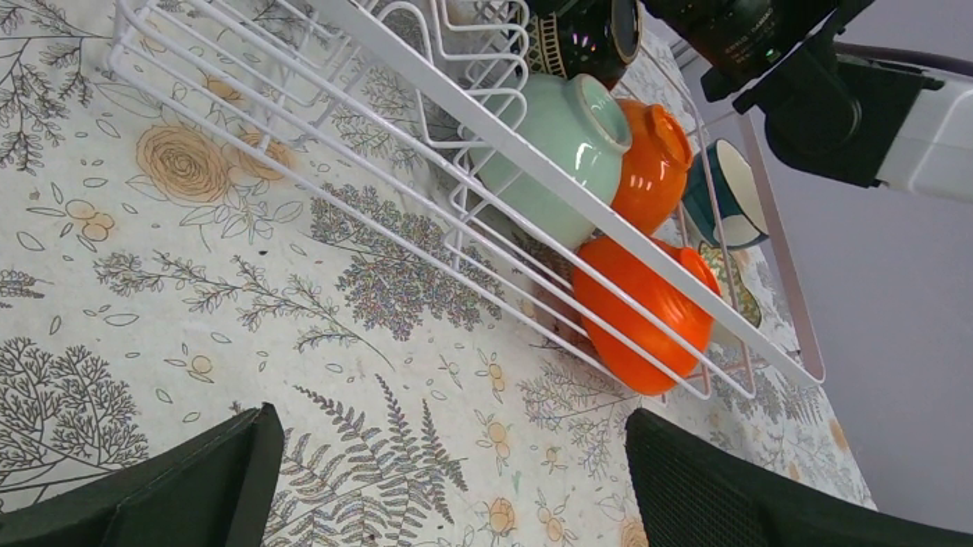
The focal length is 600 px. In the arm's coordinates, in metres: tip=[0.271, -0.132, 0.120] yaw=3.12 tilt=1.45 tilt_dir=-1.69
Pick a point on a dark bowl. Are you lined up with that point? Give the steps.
Dark bowl: pixel (583, 42)
Where the gripper would land, going straight down: (260, 507)
Error right in the picture ~ 0.125 m
Error up in the picture ~ 0.307 m
Picture right, in the arm's axes = (cos(yaw), sin(yaw)) = (cos(3.12), sin(3.12)) = (-1.000, 0.022)
Picture up, in the arm's axes = (-sin(yaw), cos(yaw)) = (-0.022, -1.000)
Move = error right * picture right + error up * picture up = 0.125 * (-1.000, 0.022) + 0.307 * (-0.022, -1.000) = (-0.132, -0.304) m
New position = tip + move = (0.271, -0.132) + (-0.132, -0.304) = (0.139, -0.436) m
Length of the move = sqrt((-0.132)**2 + (-0.304)**2) = 0.331 m
Lined up (within 0.02 m)? 0.331 >= 0.02, so no
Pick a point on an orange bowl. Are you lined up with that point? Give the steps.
Orange bowl: pixel (628, 368)
Where the gripper would land, going straight down: (260, 507)
Error right in the picture ~ 0.203 m
Error up in the picture ~ 0.113 m
Picture right, in the arm's axes = (cos(yaw), sin(yaw)) = (cos(3.12), sin(3.12)) = (-1.000, 0.022)
Picture up, in the arm's axes = (-sin(yaw), cos(yaw)) = (-0.022, -1.000)
Move = error right * picture right + error up * picture up = 0.203 * (-1.000, 0.022) + 0.113 * (-0.022, -1.000) = (-0.205, -0.109) m
New position = tip + move = (0.271, -0.132) + (-0.205, -0.109) = (0.066, -0.241) m
Length of the move = sqrt((-0.205)**2 + (-0.109)**2) = 0.232 m
Lined up (within 0.02 m)? 0.232 >= 0.02, so no
